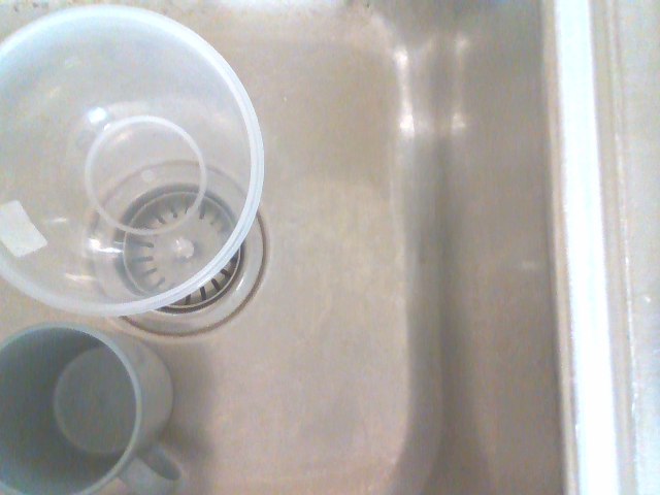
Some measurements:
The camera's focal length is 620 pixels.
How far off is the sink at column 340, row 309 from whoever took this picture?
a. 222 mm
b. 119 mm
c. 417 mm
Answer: c.
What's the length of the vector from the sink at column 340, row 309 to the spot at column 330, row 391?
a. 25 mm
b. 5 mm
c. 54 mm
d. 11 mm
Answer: c.
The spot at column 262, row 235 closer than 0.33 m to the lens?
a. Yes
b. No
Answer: b.
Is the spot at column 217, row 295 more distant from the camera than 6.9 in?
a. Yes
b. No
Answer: a.
